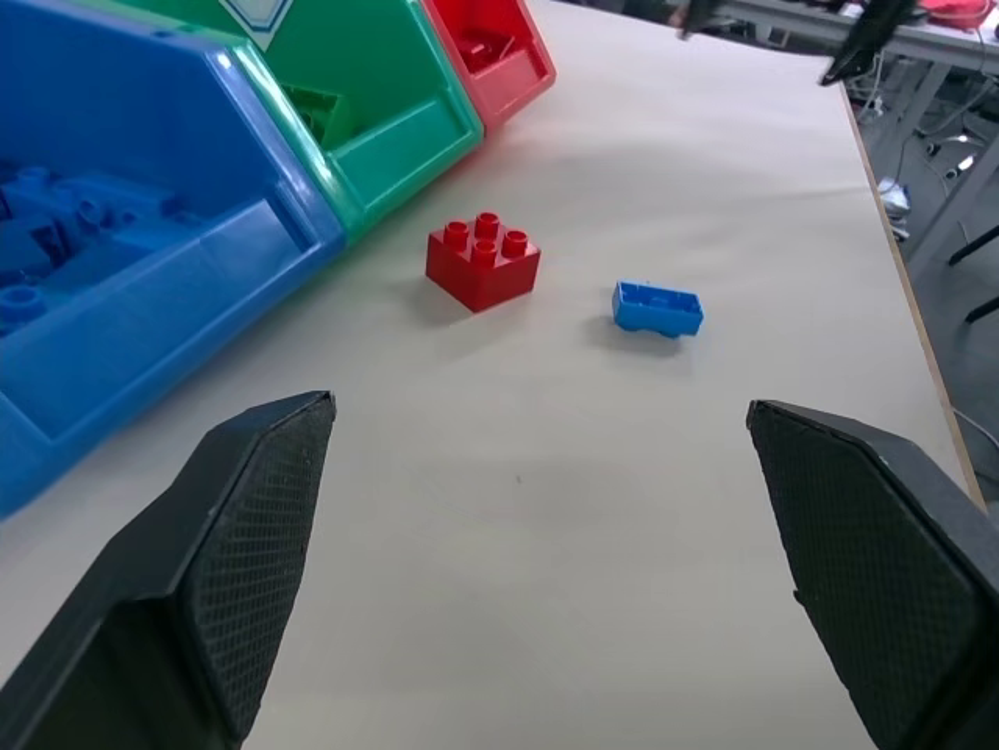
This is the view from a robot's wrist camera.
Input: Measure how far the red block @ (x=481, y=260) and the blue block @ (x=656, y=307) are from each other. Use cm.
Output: 6.6 cm or so.
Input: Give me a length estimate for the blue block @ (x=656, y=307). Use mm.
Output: Roughly 33 mm at its longest.
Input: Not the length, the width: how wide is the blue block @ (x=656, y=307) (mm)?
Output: 16 mm or so.
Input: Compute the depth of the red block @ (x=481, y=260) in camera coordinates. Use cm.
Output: Around 21.6 cm.
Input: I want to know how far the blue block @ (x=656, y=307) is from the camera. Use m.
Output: 0.225 m or so.
